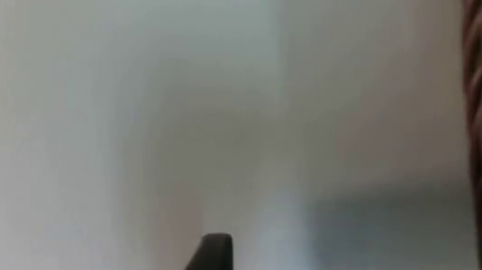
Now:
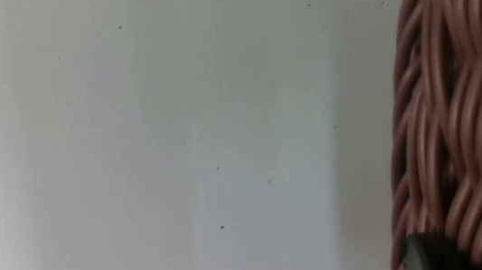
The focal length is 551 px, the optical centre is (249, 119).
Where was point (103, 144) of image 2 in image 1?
out of view
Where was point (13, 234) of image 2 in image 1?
out of view
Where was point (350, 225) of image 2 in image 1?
out of view
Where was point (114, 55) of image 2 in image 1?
out of view
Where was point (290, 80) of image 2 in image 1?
out of view
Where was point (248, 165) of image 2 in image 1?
out of view
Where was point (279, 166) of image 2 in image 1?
out of view
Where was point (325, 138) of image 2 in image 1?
out of view
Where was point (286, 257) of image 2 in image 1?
out of view
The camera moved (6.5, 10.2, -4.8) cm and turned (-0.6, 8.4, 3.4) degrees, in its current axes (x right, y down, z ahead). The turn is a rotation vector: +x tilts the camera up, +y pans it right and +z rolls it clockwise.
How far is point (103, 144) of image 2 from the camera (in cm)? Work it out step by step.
In image 1: out of view, so can't triangulate
Depth by eye ≈ 20.9 cm
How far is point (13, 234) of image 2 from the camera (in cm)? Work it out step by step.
In image 1: out of view, so can't triangulate
Depth by eye ≈ 20.0 cm
